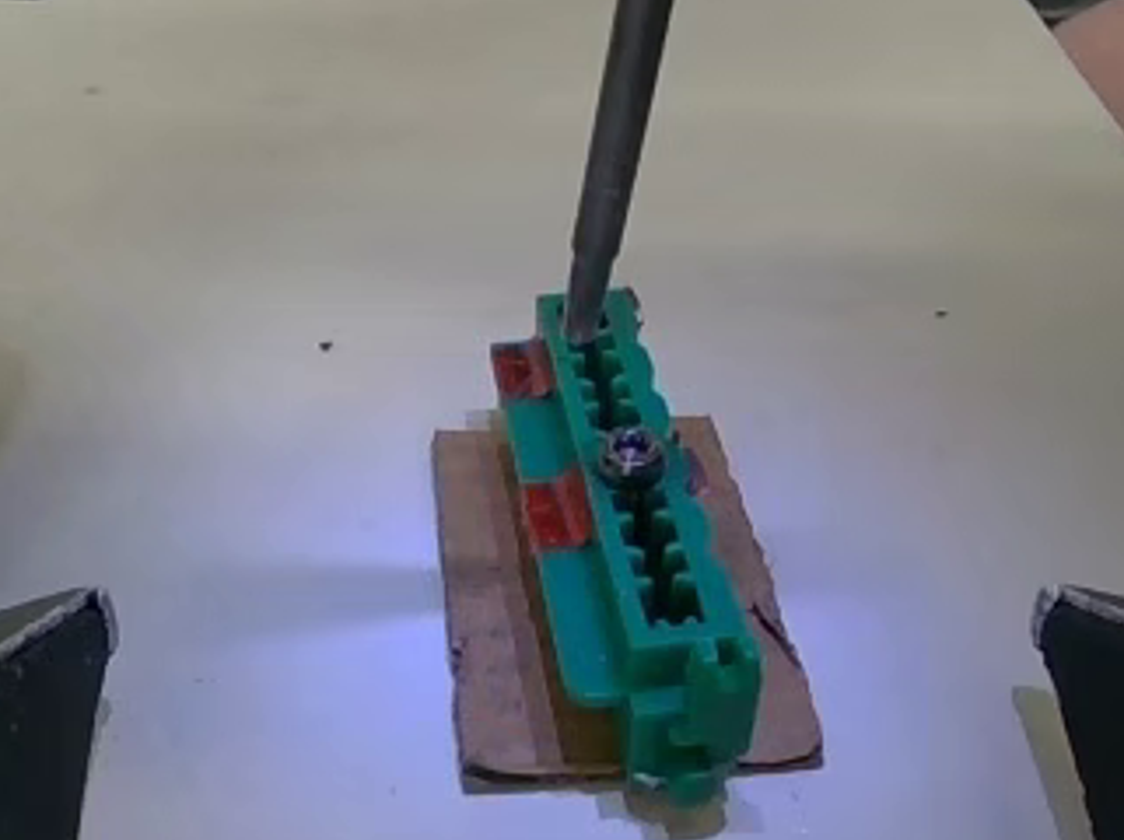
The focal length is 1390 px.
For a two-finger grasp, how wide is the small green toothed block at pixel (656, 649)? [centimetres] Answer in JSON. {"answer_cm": 1.3}
